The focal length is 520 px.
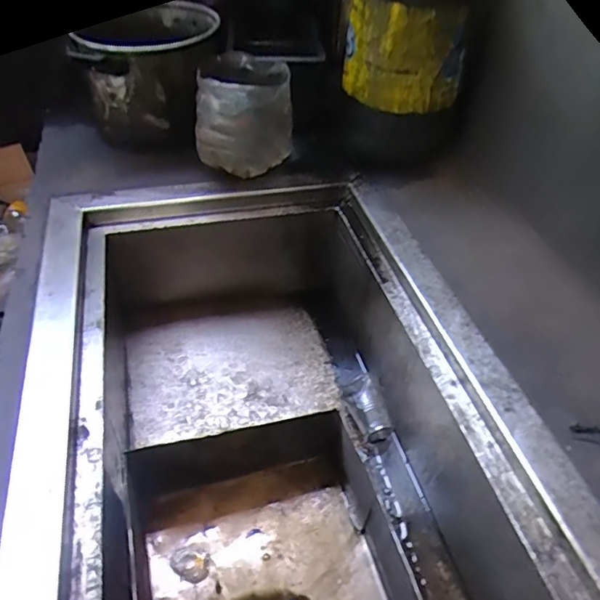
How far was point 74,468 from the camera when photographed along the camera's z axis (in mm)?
531

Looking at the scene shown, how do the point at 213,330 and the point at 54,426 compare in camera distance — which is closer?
the point at 54,426

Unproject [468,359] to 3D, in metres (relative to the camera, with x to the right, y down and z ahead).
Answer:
(0.200, 0.071, 0.624)

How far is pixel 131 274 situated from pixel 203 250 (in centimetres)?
12.3

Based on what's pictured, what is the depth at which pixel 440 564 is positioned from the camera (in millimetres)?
649

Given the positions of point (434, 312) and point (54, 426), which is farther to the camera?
point (54, 426)

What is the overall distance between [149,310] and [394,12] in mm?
618

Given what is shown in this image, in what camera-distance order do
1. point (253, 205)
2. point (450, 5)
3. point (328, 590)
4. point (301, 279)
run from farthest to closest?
point (301, 279)
point (253, 205)
point (450, 5)
point (328, 590)

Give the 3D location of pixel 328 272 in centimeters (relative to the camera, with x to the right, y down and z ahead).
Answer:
(5.4, -5.1, 98.6)

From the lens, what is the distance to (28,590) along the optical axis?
778 millimetres

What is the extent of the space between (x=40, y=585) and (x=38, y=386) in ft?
1.029

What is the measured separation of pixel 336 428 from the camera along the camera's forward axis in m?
0.671

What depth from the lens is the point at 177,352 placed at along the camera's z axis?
0.871 metres

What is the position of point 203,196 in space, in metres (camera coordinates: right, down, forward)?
(-0.161, -0.172, 0.869)

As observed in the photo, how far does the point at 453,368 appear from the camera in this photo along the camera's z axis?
2.113 ft

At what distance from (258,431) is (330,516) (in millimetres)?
151

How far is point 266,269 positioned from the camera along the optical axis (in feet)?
3.195

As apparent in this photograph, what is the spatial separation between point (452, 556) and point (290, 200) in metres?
0.588

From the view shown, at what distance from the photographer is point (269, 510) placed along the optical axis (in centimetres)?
67.6

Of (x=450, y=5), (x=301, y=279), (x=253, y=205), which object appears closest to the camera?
(x=450, y=5)

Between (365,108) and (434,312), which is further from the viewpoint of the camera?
(365,108)

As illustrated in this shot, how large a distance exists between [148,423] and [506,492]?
496mm

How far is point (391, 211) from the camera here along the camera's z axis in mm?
834
